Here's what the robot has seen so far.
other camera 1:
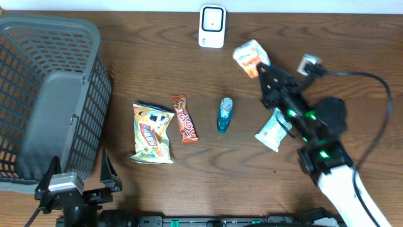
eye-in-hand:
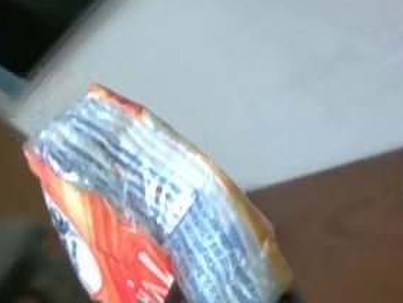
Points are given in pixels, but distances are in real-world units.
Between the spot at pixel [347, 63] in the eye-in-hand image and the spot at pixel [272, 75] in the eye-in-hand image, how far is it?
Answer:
98 millimeters
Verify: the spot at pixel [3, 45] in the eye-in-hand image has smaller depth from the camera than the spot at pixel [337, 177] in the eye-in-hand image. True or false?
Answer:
false
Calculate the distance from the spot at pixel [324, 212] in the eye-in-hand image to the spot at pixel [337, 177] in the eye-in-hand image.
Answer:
58 millimeters
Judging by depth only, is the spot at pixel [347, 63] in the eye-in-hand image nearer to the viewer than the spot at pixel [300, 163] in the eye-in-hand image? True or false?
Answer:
true
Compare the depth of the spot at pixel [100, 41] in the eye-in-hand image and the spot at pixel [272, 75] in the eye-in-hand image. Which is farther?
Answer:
the spot at pixel [100, 41] in the eye-in-hand image
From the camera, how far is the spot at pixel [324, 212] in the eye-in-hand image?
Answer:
599 millimeters
